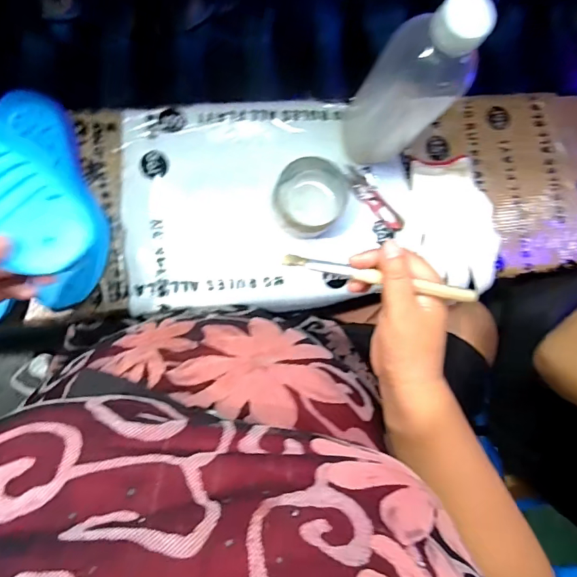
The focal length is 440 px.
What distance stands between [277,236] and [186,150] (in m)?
0.150

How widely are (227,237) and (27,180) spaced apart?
0.233 metres

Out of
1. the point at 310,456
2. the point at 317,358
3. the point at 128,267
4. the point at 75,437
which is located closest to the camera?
the point at 75,437

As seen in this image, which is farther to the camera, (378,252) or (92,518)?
(378,252)

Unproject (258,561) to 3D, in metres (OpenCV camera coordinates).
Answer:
(-0.013, 0.119, 0.190)

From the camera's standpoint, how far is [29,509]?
18.8cm

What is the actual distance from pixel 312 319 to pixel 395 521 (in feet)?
1.273

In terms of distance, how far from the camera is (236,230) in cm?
52.9

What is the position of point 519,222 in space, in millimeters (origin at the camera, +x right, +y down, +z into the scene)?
(310, -88, 588)

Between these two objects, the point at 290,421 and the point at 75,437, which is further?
the point at 290,421

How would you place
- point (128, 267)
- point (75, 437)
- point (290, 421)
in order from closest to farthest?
point (75, 437)
point (290, 421)
point (128, 267)

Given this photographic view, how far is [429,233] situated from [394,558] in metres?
0.419

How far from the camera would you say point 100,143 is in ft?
1.702

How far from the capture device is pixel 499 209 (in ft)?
1.937

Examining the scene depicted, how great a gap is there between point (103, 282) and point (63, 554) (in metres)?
0.372

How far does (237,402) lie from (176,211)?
28.6 centimetres

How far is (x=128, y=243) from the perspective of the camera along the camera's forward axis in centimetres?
50.4

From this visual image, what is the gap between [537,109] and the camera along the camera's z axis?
615 millimetres

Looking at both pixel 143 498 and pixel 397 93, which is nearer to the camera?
pixel 143 498

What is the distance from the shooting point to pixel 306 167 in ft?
1.638

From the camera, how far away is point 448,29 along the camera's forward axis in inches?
13.12

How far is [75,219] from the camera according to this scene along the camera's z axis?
0.350 m

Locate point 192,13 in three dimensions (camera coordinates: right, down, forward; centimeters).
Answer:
(-12.3, -35.2, 55.9)
